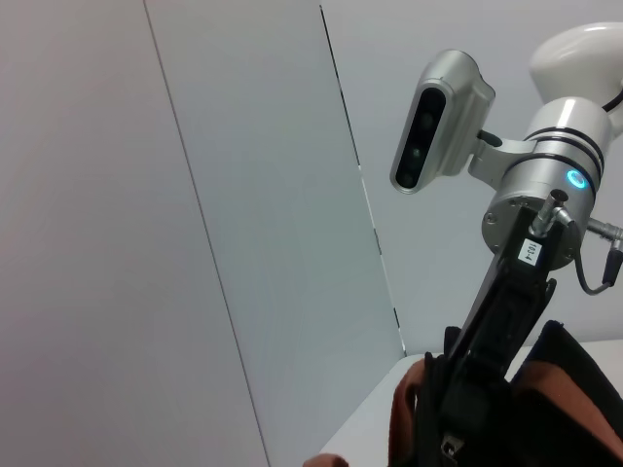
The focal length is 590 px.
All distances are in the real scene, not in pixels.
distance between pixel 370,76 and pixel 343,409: 49 cm
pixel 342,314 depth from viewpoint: 83 cm
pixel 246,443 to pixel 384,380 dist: 34 cm
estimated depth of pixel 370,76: 90 cm
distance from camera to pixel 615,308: 82 cm
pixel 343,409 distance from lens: 80 cm
